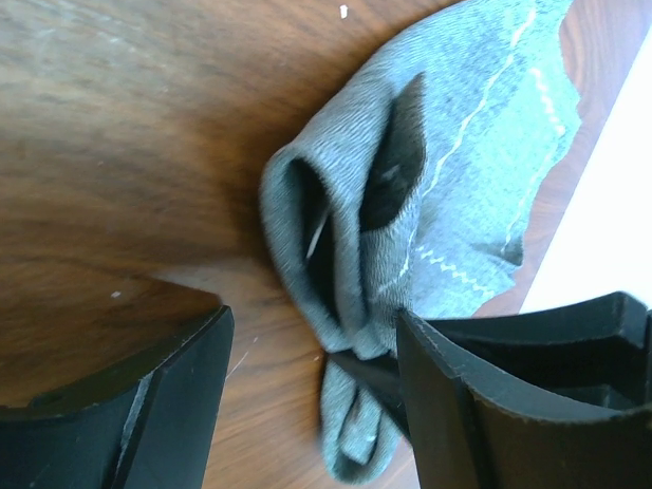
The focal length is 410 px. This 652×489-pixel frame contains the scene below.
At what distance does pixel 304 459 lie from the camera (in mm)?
248

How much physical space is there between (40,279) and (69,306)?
0.011 metres

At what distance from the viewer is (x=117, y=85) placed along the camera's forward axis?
0.098m

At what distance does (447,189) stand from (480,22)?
3.27 inches

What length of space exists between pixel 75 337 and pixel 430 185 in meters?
0.165

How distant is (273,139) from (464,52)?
0.323 feet

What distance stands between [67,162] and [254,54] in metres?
0.059

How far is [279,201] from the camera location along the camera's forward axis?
0.435ft

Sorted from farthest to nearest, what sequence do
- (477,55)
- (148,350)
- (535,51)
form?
(535,51), (477,55), (148,350)

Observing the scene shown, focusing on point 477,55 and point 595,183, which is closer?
point 477,55

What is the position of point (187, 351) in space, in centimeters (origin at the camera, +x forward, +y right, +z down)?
(10.4, -3.5, 2.7)

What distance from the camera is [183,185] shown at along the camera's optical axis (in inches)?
4.72

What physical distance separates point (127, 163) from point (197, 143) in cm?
2.0

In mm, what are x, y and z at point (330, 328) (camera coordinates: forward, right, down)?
(170, 2, 35)

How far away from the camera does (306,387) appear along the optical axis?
0.708 ft

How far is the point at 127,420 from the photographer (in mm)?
74

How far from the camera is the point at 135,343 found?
128 mm

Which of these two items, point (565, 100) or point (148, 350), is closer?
point (148, 350)

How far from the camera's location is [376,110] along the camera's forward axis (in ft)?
0.433

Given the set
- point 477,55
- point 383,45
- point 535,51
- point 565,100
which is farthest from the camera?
point 565,100

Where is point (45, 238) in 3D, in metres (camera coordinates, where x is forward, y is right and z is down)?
(0.099, -0.067, -0.001)

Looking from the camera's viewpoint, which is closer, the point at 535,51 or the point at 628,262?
the point at 535,51

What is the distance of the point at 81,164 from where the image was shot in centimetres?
9.9
